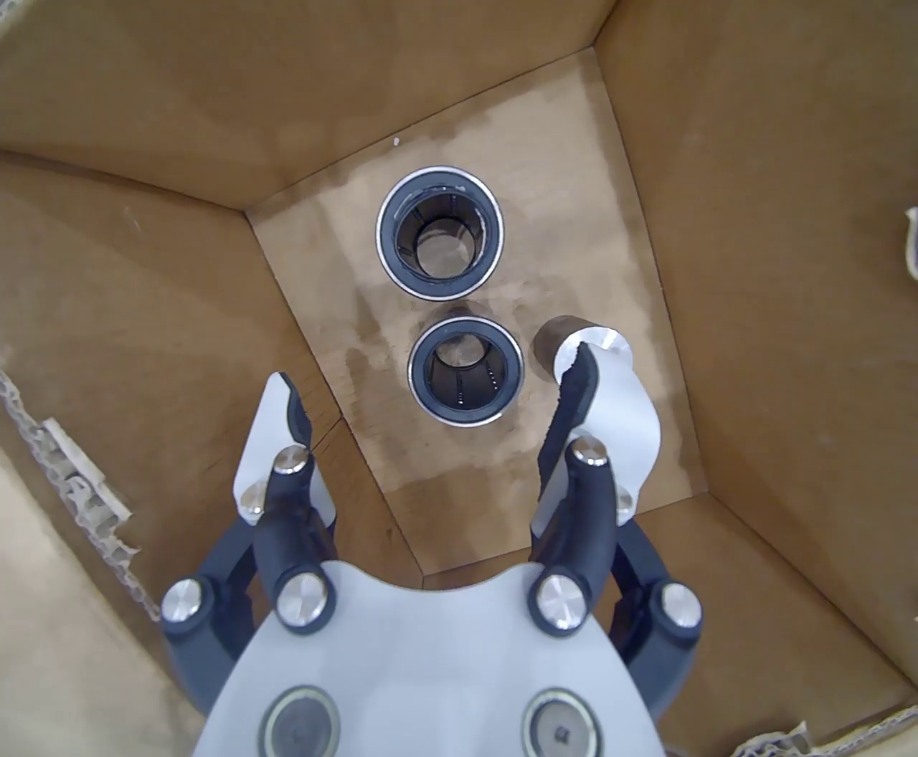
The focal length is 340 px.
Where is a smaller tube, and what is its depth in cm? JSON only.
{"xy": [466, 370], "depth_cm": 20.5}
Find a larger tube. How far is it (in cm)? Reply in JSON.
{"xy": [439, 233], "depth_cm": 19.5}
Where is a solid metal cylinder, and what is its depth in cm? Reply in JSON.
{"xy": [552, 345], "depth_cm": 17.4}
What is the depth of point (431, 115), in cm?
18.1
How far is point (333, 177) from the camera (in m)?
0.19
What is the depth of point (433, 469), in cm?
23.7
